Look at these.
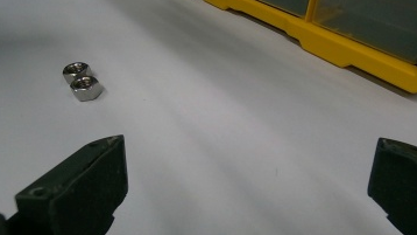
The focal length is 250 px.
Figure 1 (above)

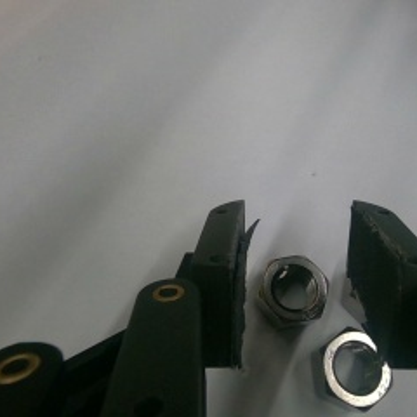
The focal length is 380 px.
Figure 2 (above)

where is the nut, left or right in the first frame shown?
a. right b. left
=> b. left
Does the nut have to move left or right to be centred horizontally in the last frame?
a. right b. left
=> b. left
